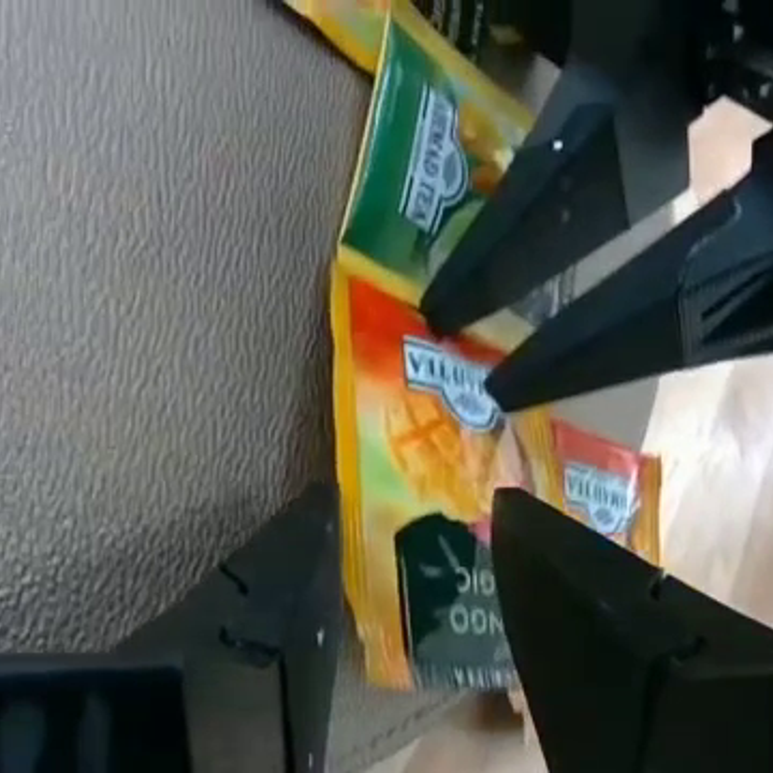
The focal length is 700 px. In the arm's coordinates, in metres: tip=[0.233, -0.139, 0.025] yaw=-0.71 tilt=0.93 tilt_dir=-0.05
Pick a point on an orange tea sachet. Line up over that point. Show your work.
Orange tea sachet: pixel (419, 464)
Where the gripper would land: (358, 514)
Error right in the picture ~ 0.016 m
Error up in the picture ~ 0.009 m
Picture right, in the arm's axes = (cos(yaw), sin(yaw)) = (cos(-0.71), sin(-0.71)) = (0.758, -0.652)
Picture up, in the arm's axes = (-sin(yaw), cos(yaw)) = (0.652, 0.758)
Move = error right * picture right + error up * picture up = 0.016 * (0.758, -0.652) + 0.009 * (0.652, 0.758) = (0.018, -0.004) m
New position = tip + move = (0.233, -0.139) + (0.018, -0.004) = (0.251, -0.143) m
Distance to move = sqrt(0.018**2 + (-0.004)**2) = 0.018 m
Lined up to begin with (within 0.02 m)? 0.018 < 0.02, so yes
